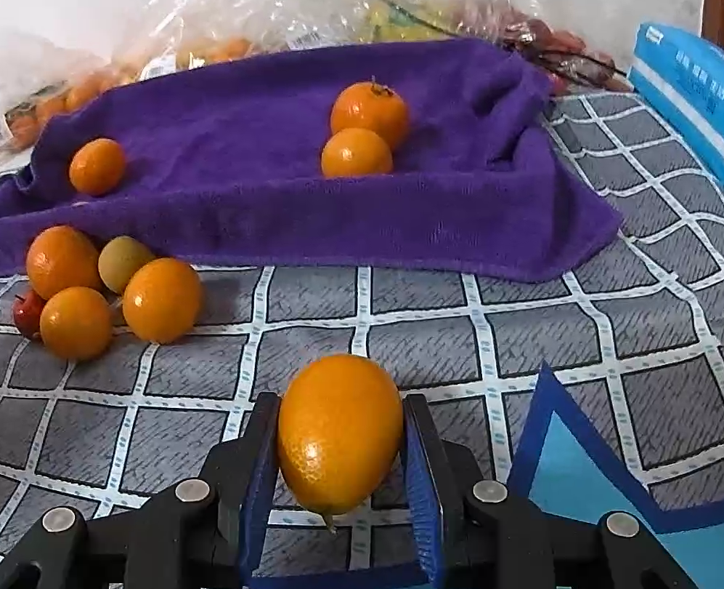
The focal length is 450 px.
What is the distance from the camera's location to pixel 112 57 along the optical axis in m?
0.426

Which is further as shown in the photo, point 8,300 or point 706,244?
point 8,300

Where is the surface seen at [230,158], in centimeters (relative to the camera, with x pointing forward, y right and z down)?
(26.4, -8.2, -8.6)

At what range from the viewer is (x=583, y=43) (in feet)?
1.032

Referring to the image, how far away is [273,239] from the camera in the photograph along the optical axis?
0.186 meters

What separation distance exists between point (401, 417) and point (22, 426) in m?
0.157

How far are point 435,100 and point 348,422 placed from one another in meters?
0.256

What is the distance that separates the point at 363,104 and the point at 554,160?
0.103 m

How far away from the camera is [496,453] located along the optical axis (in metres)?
0.125

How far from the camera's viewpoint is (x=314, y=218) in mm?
179

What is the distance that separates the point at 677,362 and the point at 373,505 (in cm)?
11.4

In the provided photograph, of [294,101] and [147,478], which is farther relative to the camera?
[294,101]

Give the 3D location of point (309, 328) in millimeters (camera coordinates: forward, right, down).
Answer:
(168, -20, 13)

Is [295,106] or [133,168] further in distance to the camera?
[295,106]

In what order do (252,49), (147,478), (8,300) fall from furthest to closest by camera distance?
(252,49), (8,300), (147,478)

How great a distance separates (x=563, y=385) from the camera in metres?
0.134

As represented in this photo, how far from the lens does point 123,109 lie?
327mm

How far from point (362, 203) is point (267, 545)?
0.126 meters

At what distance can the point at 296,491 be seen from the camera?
94 mm

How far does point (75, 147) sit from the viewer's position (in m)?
0.289

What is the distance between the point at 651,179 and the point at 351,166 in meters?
0.169

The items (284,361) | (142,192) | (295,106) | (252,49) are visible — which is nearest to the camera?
(284,361)

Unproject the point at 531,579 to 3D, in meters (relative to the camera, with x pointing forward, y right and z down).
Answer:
(0.054, 0.026, 0.043)
